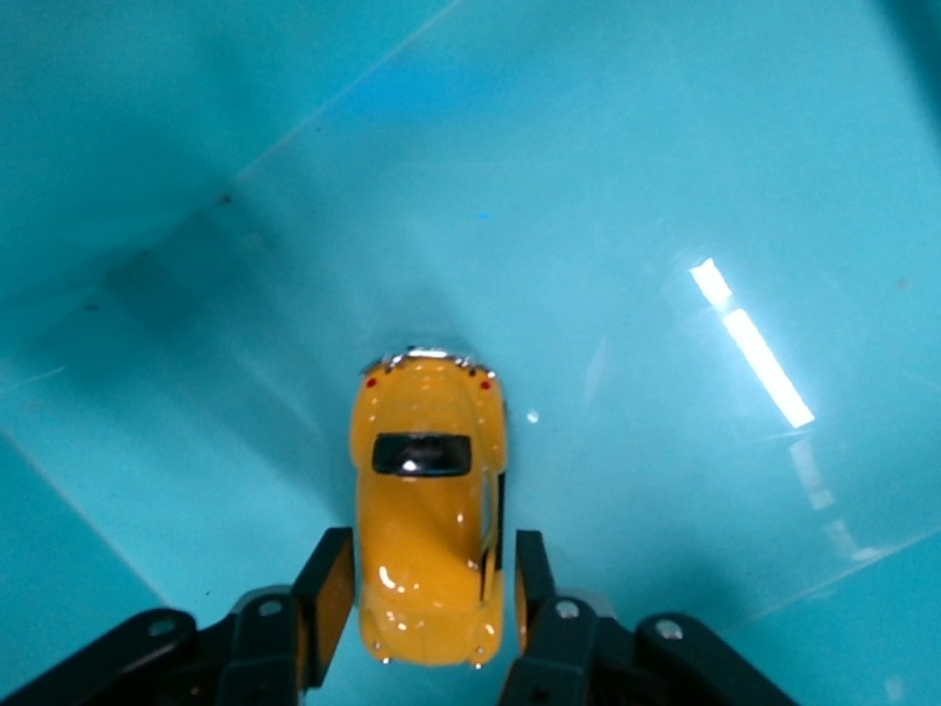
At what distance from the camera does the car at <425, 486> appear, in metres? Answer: The car at <425, 486> sits about 0.15 m away.
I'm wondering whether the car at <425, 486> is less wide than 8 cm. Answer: yes
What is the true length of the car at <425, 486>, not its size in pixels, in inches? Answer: I'd say 4 in.
